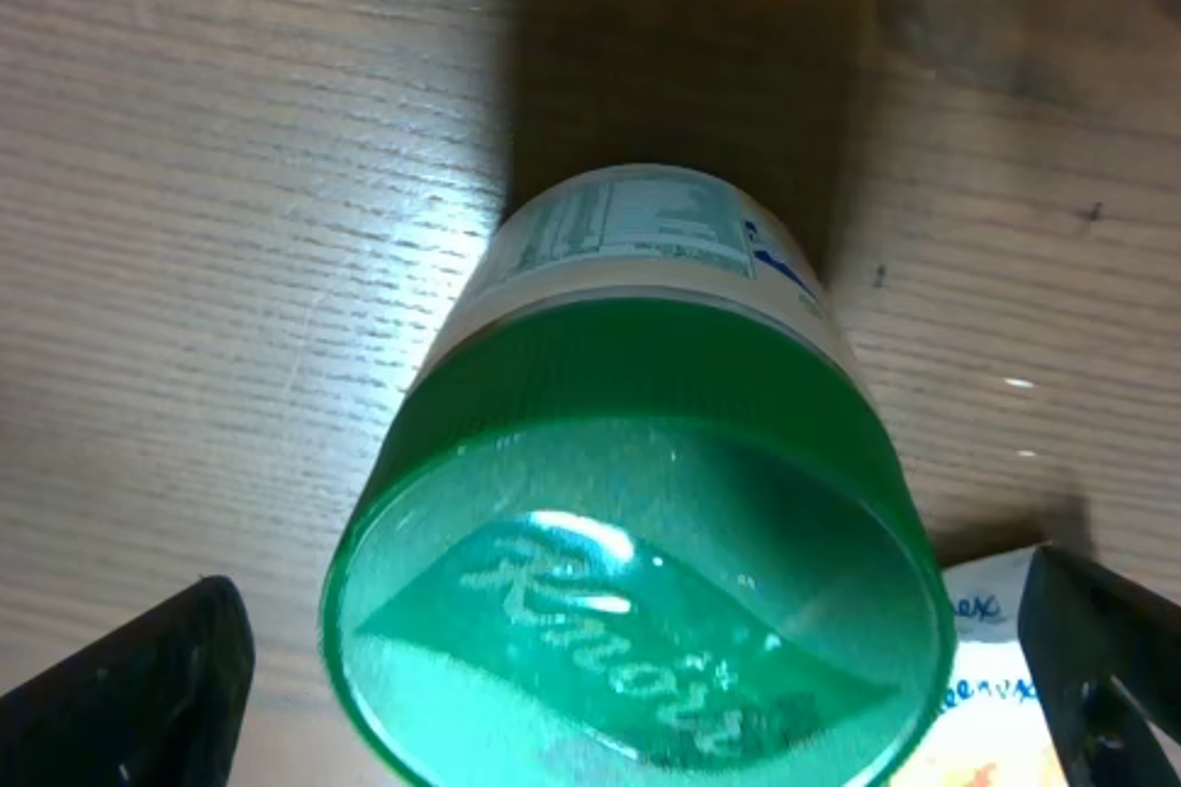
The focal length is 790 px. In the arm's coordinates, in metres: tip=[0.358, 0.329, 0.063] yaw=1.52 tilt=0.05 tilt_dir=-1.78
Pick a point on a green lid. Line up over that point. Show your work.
Green lid: at (636, 605)
Where the gripper would land: (614, 635)
Error right in the image ≈ 0.002 m
Error up in the image ≈ 0.012 m
Image right, in the arm's axes = (cos(yaw), sin(yaw)) = (cos(1.52), sin(1.52)) = (0.051, 0.999)
Image up, in the arm's axes = (-sin(yaw), cos(yaw)) = (-0.999, 0.051)
Move = error right × image right + error up × image up = 0.002 × (0.051, 0.999) + 0.012 × (-0.999, 0.051) = (-0.012, 0.003) m
New position = tip + move = (0.358, 0.329) + (-0.012, 0.003) = (0.346, 0.332) m
Distance to move = √((-0.012)² + 0.003²) = 0.012 m
Already lined up (within 0.02 m)? 0.012 < 0.02, so yes
